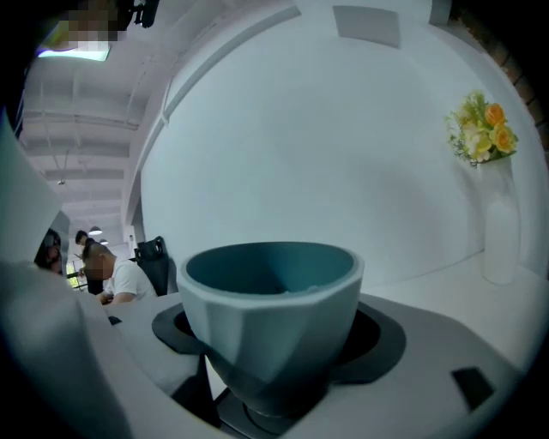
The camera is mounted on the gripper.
What depth would a depth sensor at the camera report for pixel (383, 243)? Round it. -> 11 inches
Give the depth of pixel (316, 177) relative to the camera. Round it. -> 13 inches
How much distance separates the camera from pixel (244, 171)? Round it. -> 18 inches
Where along the depth axis is pixel (383, 176), counting from the camera? Round it. -> 10 inches
Would you say pixel (170, 132) or pixel (157, 200) is farther from the camera? -> pixel (157, 200)
Checking: how far is pixel (384, 171) from my camera right now? Round it. -> 10 inches
